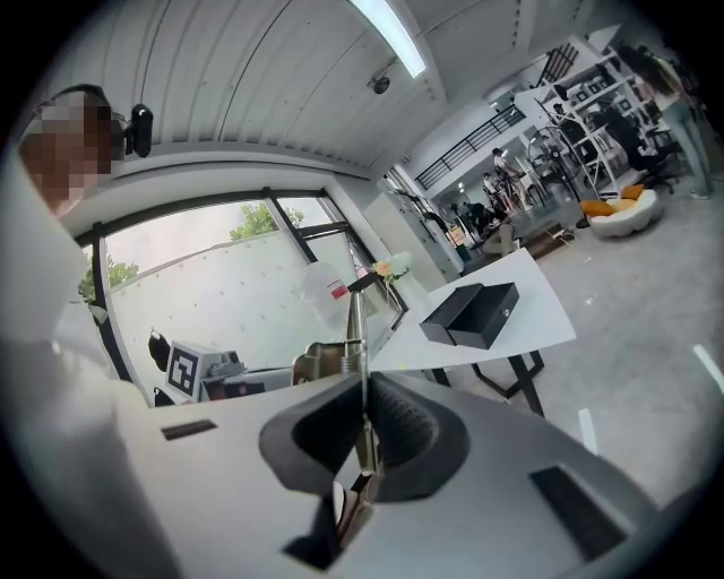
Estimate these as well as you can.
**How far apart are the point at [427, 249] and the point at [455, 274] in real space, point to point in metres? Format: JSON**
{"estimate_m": 0.79}

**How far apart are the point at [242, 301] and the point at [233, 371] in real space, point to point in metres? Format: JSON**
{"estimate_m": 1.21}

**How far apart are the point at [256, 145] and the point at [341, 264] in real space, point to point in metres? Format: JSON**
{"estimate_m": 1.66}

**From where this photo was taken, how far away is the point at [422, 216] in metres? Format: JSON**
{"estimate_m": 2.53}

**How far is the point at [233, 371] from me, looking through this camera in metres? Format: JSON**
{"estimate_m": 0.20}

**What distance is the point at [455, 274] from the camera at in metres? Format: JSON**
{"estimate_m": 2.40}

